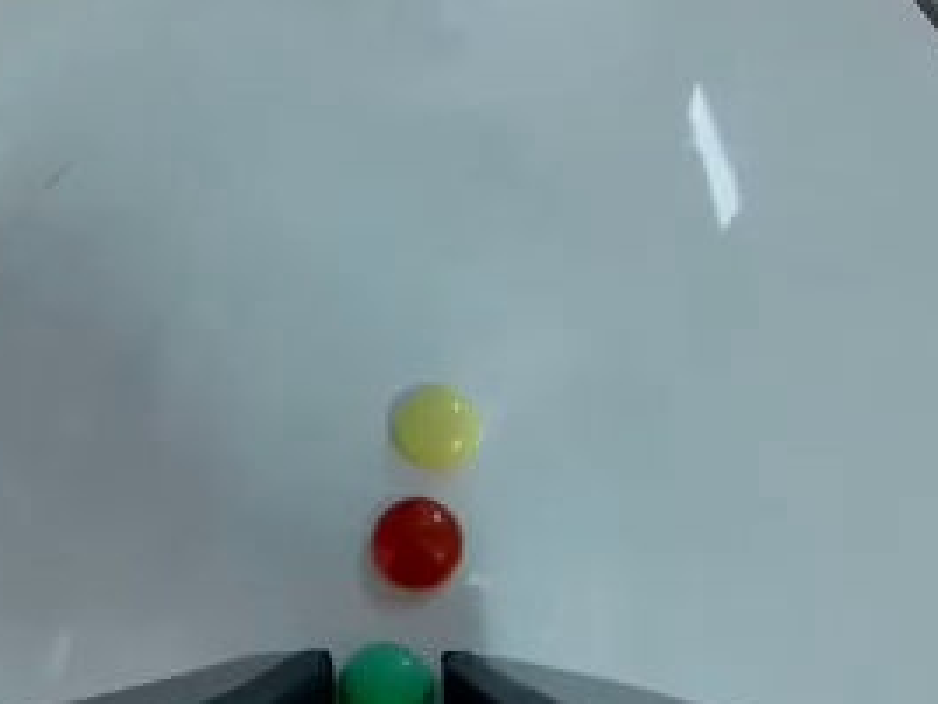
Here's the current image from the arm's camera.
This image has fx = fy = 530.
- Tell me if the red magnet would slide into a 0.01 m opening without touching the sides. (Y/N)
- N
